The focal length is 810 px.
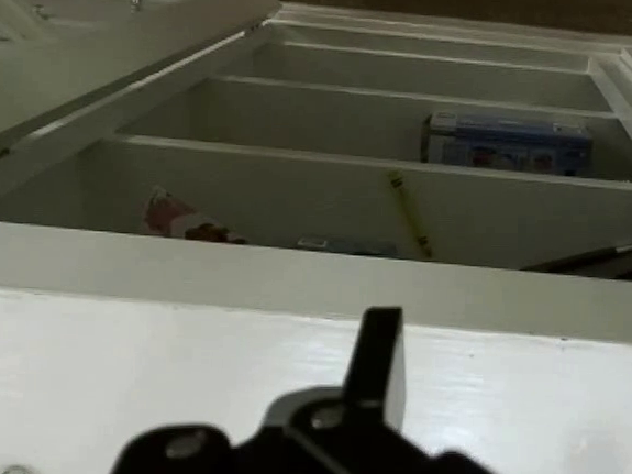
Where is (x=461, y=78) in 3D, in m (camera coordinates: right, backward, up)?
(0.220, -1.210, 0.242)

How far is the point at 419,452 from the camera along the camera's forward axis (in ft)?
0.339

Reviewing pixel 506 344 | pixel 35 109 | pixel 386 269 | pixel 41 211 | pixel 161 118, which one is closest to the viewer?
pixel 506 344

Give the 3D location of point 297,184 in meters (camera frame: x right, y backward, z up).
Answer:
(-0.015, -0.733, 0.047)

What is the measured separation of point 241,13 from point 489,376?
3.064 ft

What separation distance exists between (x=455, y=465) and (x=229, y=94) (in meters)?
0.930

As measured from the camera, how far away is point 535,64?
1.197 metres

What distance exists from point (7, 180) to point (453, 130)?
0.500 m

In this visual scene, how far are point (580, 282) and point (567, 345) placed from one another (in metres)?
0.056

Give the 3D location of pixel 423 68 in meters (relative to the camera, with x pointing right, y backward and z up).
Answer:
(0.163, -1.211, 0.255)

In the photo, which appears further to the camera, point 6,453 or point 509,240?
point 509,240

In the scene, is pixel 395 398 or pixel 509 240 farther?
pixel 509 240

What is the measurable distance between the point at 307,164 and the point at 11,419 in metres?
0.387

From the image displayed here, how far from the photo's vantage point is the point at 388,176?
28.24 inches

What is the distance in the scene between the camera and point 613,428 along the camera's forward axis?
1.105 feet

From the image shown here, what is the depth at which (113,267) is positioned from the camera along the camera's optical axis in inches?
14.89

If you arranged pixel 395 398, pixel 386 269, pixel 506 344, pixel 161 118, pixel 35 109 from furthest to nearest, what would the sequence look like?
1. pixel 161 118
2. pixel 35 109
3. pixel 386 269
4. pixel 506 344
5. pixel 395 398

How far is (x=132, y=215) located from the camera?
0.771 meters

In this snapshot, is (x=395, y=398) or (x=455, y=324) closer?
(x=395, y=398)

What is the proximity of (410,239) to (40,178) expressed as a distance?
0.305 metres

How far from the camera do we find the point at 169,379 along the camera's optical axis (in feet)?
1.201

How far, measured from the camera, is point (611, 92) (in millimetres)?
982

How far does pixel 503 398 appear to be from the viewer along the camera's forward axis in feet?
1.117
